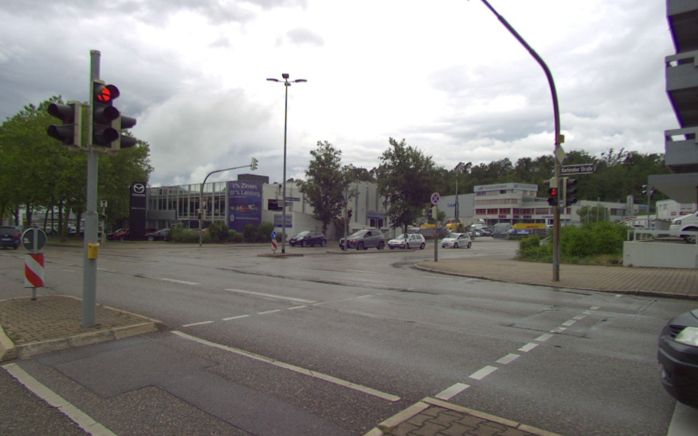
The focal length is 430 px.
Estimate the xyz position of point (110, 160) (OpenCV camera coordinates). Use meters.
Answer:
(-22.94, -5.42, 40.49)

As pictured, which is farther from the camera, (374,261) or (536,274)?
(374,261)

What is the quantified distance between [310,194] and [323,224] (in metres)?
4.33

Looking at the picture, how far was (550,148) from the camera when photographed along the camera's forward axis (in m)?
13.8

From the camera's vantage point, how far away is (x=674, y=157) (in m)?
23.6

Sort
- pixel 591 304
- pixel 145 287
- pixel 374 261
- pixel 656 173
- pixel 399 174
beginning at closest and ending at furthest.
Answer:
pixel 591 304 → pixel 145 287 → pixel 374 261 → pixel 656 173 → pixel 399 174

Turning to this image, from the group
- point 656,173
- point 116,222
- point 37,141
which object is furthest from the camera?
point 116,222

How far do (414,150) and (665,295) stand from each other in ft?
168

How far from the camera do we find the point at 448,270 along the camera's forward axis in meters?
16.4

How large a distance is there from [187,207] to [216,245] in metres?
17.9

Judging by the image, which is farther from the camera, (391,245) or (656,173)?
(391,245)

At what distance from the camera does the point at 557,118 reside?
13.5 meters

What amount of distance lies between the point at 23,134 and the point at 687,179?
47.0 metres

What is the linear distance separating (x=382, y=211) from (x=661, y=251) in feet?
159

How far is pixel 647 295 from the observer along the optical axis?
35.7 feet

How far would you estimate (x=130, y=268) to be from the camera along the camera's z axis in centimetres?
1535

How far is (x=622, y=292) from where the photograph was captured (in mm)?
11156

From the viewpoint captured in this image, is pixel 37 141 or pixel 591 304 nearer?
pixel 591 304

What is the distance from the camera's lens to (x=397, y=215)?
59.3m

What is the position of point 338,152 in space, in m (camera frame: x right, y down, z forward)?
(-1.22, -7.32, 49.59)

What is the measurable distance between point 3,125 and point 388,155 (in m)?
43.4

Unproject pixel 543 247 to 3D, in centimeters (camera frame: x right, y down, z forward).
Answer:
(1136, 167, 2624)

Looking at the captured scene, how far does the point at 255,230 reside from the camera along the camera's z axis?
41.6 metres
